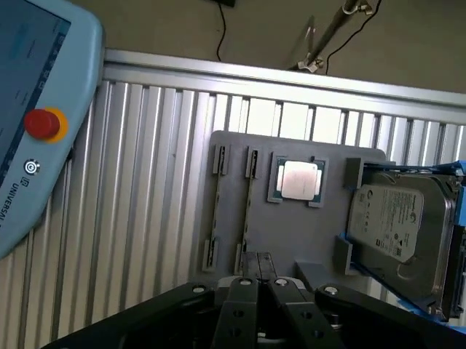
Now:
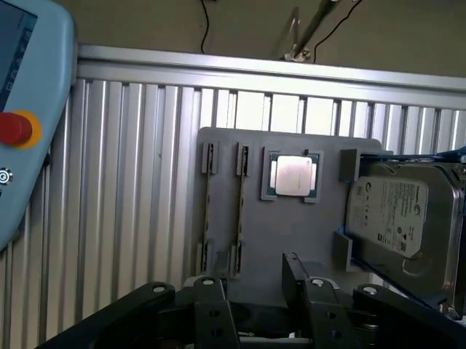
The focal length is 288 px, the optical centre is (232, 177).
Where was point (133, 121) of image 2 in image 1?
[151, 121]
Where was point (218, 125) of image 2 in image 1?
[230, 129]
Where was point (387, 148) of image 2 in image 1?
[391, 158]
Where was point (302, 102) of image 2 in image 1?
[311, 110]
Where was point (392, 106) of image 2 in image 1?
[397, 119]
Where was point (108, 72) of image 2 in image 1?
[131, 75]
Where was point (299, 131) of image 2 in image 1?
[307, 139]
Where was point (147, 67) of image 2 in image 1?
[166, 72]
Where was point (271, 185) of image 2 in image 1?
[278, 189]
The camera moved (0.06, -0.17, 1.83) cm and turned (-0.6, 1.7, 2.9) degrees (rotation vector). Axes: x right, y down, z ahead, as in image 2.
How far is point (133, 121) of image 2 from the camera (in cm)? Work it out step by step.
Same point in image 1: (151, 121)
Lens distortion: small
Without the rotation = (151, 121) rotated by (0.6, -1.7, -2.9) degrees = (139, 122)
Disparity in x = 139 - 133 = 6 px, too small to triangulate
Estimated depth ≈ 31.9 cm
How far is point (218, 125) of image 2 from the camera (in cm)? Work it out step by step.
Same point in image 1: (230, 129)
Lens distortion: small
Without the rotation = (230, 129) rotated by (0.6, -1.7, -2.9) degrees = (219, 126)
Disparity in x = 219 - 218 = 1 px, too small to triangulate
Estimated depth ≈ 32.2 cm
